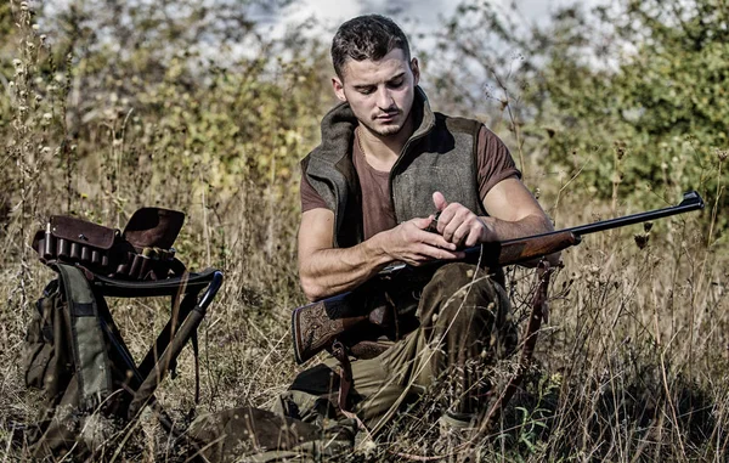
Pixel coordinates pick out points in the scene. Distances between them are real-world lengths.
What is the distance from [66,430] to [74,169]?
284 cm

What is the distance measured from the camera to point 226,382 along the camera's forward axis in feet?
13.7

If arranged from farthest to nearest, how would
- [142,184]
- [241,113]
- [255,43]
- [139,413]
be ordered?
1. [255,43]
2. [241,113]
3. [142,184]
4. [139,413]

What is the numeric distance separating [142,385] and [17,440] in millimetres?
630

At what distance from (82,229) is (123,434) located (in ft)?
2.25

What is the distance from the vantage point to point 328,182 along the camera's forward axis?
377 cm

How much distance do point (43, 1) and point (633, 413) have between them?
8392 mm

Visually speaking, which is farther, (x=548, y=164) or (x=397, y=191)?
(x=548, y=164)

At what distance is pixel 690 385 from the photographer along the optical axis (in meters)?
4.15

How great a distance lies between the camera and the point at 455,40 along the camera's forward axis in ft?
33.9

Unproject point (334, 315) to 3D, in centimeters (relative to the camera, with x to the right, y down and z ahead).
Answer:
(-11, 32, 362)

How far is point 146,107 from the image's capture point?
9.59 meters

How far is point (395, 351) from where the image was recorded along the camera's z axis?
3.56 m

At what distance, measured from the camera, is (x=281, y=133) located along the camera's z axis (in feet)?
23.3

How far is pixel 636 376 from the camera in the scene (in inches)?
157

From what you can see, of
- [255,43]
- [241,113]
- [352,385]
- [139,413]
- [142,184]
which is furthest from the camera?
[255,43]

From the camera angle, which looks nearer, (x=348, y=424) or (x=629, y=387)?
(x=348, y=424)

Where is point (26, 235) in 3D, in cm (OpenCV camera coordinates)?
(-163, 2, 455)

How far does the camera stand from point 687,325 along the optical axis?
4539mm

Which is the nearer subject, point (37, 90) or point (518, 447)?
point (518, 447)

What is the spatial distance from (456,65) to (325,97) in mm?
1545

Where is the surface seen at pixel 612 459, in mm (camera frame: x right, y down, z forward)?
(914, 840, 3471)

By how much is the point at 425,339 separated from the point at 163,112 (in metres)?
5.42
